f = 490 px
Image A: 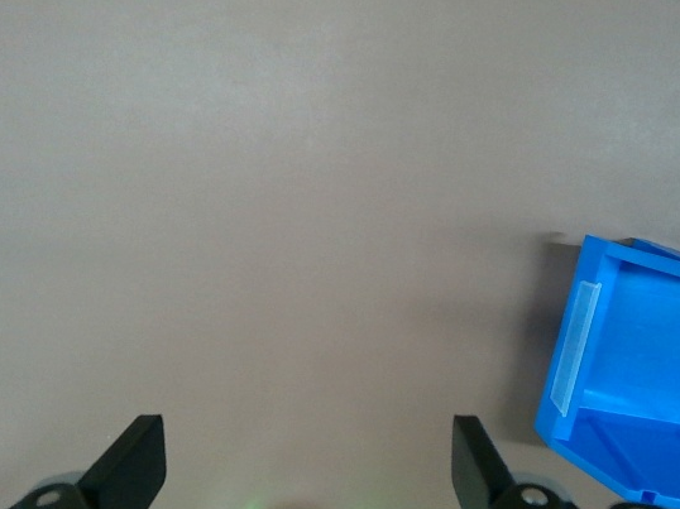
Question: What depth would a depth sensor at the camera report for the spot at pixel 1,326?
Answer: ~27 in

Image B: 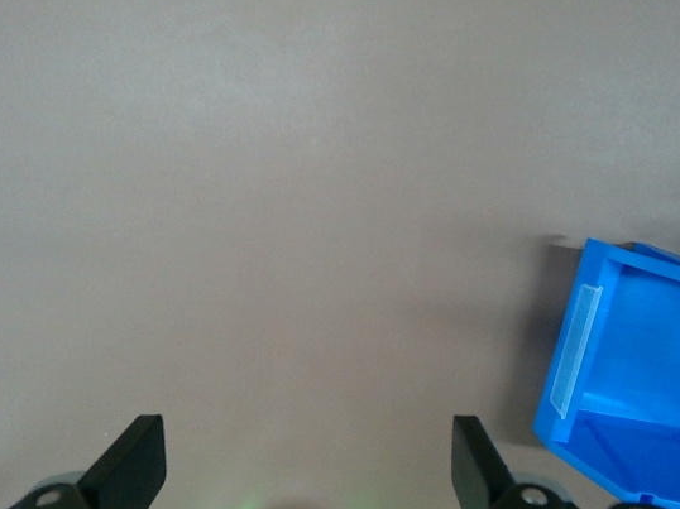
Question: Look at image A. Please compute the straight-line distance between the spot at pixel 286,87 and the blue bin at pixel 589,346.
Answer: ~17 in

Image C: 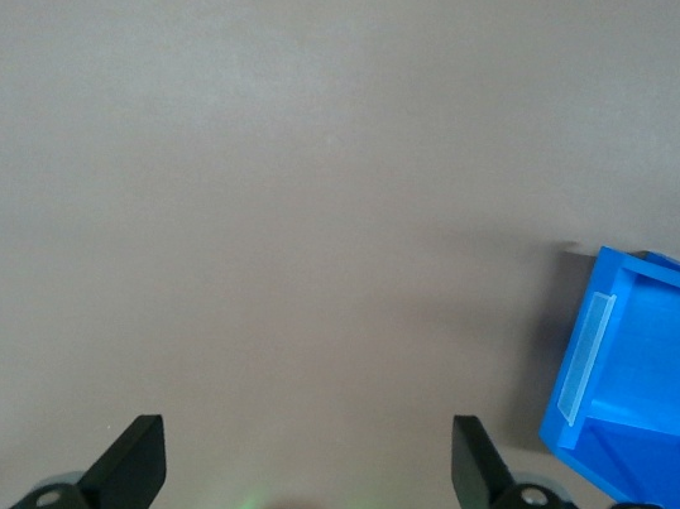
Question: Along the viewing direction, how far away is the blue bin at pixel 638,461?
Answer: ~22 in

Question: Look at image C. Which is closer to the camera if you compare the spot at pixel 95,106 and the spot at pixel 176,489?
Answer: the spot at pixel 95,106

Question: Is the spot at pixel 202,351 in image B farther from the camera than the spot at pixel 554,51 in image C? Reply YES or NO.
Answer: YES

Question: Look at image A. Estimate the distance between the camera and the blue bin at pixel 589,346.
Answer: ~21 in

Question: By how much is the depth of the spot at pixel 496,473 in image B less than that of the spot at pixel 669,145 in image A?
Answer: 17 in

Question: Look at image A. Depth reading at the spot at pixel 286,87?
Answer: ~22 in

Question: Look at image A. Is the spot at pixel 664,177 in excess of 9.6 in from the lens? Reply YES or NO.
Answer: YES

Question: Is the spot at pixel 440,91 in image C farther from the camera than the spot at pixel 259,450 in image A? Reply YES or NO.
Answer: NO

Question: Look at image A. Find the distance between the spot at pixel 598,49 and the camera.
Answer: ~21 in

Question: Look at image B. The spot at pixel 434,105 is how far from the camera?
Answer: ~22 in

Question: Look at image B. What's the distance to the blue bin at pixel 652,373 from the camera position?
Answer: ~23 in

